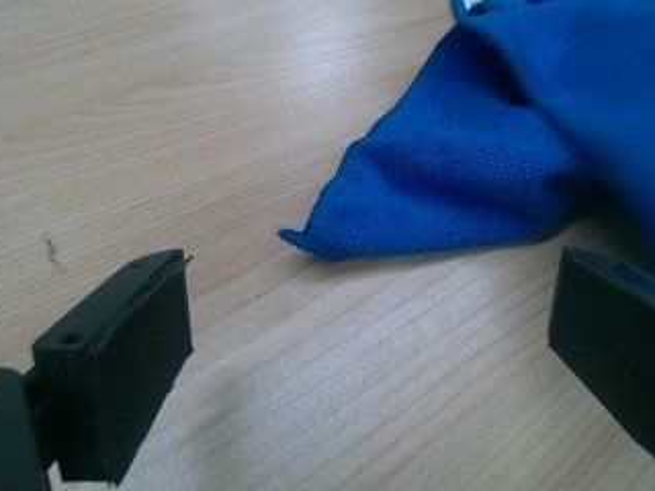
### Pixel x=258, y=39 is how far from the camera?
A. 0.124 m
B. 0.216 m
B

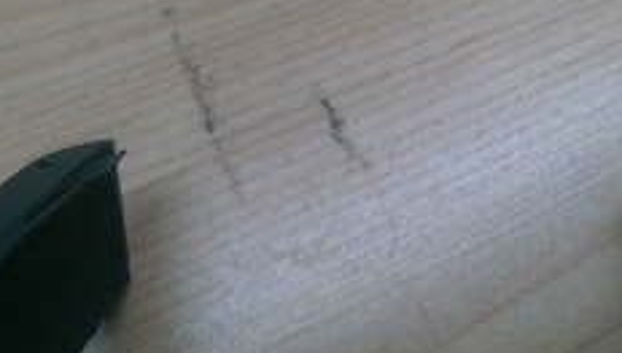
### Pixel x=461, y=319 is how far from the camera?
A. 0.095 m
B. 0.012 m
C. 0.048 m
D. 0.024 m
A

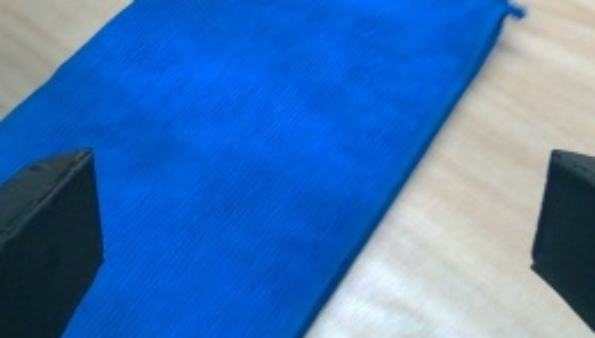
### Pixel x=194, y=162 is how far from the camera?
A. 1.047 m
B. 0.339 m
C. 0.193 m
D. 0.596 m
C

